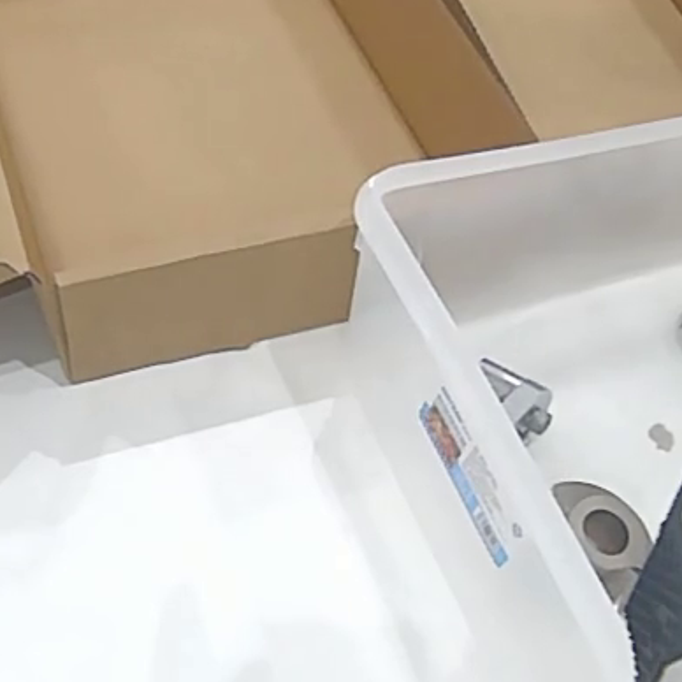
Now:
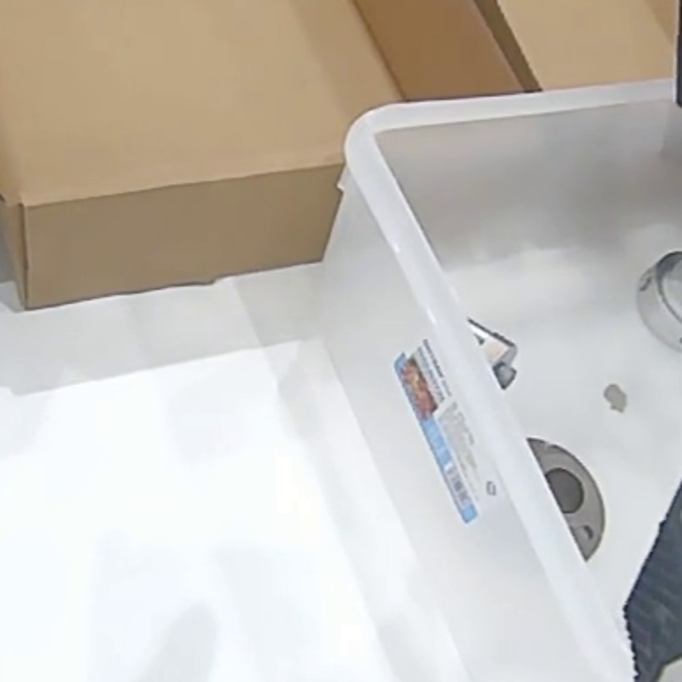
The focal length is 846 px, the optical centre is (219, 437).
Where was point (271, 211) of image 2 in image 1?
[296, 275]
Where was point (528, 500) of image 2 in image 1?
[549, 535]
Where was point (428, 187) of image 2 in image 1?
[443, 241]
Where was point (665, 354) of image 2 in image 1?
out of view
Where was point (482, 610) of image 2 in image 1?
[528, 657]
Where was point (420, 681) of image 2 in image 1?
out of view
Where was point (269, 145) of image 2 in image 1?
[297, 214]
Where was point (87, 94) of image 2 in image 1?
[122, 181]
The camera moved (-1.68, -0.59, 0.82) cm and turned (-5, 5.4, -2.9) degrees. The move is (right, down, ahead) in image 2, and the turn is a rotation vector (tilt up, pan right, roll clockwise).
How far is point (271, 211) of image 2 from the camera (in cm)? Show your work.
In image 1: (296, 275)
Lens distortion: small
Corrected for the turn = (296, 275) rotated by (5, -5.4, 2.9) degrees = (227, 200)
Disparity in x = 227 − 271 = -44 px
Pixels from centre = 227 − 219 = 8 px
Depth = (focal length × move right − pixels from centre × move ahead) / disparity = (846 × (-1.68) − 8 × 0.82) / (-44) = (-1421.28 − 6.56) / (-44) = -1427.84 / (-44) = 32.5 cm
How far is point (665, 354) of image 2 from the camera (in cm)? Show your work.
In image 1: out of view, so can't triangulate
Estimated depth ≈ 38.8 cm
